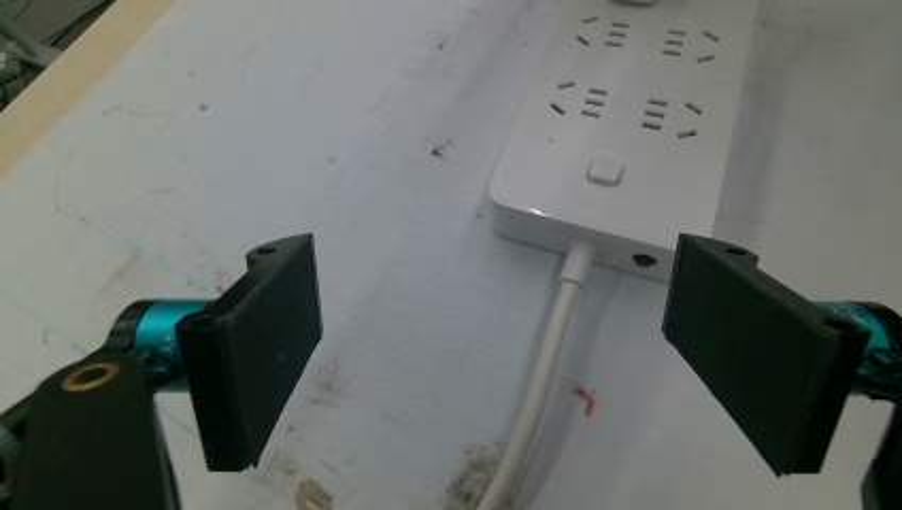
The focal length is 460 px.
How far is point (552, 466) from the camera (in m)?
0.169
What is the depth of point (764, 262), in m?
0.190
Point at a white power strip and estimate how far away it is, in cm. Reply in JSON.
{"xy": [609, 175], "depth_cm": 18.1}
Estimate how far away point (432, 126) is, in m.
0.247
